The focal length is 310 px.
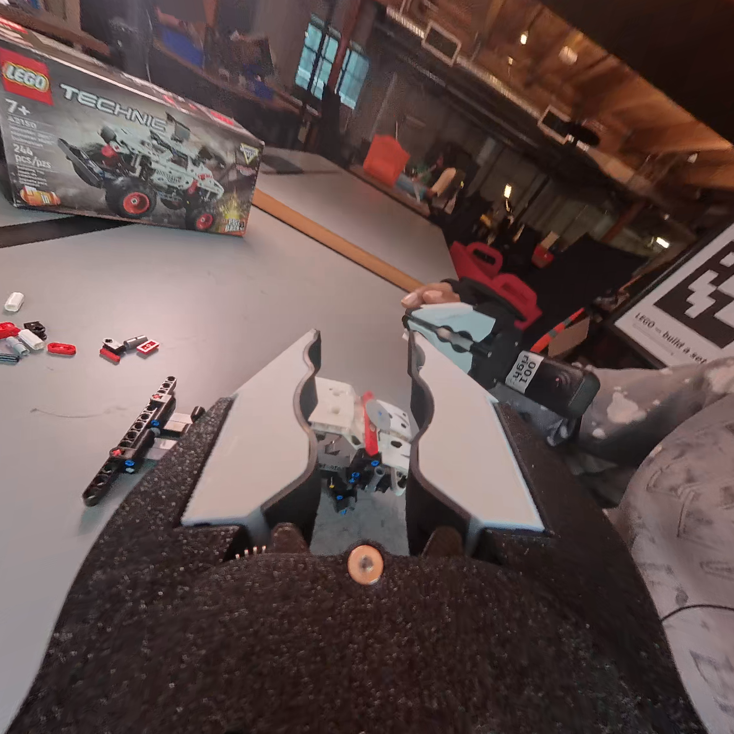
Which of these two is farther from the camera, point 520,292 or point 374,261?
point 520,292

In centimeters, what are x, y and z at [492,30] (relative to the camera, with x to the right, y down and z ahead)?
(180.7, -486.5, 444.5)

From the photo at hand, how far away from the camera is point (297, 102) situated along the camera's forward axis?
3805 millimetres

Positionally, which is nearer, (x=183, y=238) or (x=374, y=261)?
(x=183, y=238)

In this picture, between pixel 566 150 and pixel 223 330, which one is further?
pixel 566 150

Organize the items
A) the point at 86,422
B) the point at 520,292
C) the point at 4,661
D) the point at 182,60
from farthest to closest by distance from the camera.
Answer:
the point at 182,60
the point at 520,292
the point at 86,422
the point at 4,661

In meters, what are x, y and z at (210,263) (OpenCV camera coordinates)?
(-0.213, -0.141, 0.419)

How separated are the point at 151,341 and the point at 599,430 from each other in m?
0.51

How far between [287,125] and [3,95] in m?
4.42

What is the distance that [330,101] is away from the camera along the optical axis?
2.72 metres

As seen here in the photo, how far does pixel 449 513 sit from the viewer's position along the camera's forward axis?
0.219 ft

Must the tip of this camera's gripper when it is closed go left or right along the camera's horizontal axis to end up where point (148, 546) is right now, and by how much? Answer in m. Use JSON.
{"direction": "left", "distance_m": 0.041}

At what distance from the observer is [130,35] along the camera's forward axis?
0.47 meters

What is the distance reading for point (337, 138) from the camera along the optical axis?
9.557 feet

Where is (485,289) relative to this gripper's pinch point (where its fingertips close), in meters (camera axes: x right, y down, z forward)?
(0.129, -0.071, 0.184)

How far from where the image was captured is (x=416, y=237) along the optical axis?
1.12m

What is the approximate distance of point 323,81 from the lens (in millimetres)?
4163

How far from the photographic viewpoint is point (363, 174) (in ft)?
8.14

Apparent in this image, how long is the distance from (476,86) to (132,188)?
6.15 metres

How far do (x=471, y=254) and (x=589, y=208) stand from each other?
525.2cm

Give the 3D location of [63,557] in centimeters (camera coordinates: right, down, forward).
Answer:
(-15.1, 9.5, 15.4)

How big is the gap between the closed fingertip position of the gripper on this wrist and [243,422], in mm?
81

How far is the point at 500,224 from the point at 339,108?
3.19 meters

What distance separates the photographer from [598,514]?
64mm

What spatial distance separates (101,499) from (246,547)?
0.17m

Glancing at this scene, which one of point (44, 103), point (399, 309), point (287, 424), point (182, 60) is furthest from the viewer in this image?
point (182, 60)

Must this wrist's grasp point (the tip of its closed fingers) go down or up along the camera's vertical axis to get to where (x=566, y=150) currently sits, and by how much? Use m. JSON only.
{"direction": "up", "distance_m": 3.221}
